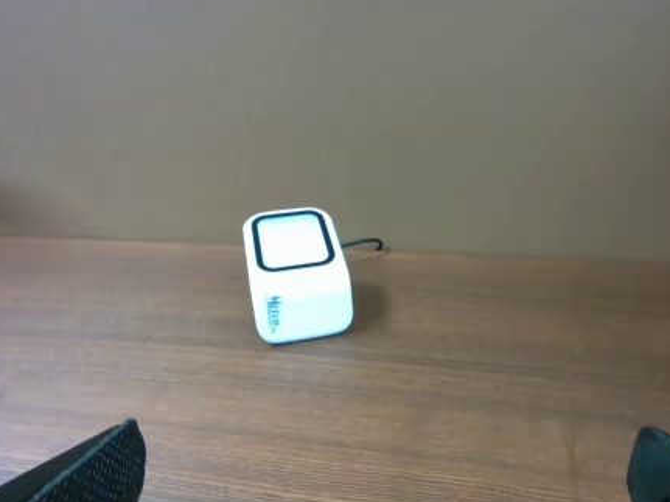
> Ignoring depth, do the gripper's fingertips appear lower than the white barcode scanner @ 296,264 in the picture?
yes
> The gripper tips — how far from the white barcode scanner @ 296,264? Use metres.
0.377 metres
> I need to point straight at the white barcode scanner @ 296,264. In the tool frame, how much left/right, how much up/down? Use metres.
left 0.085 metres, down 0.119 metres
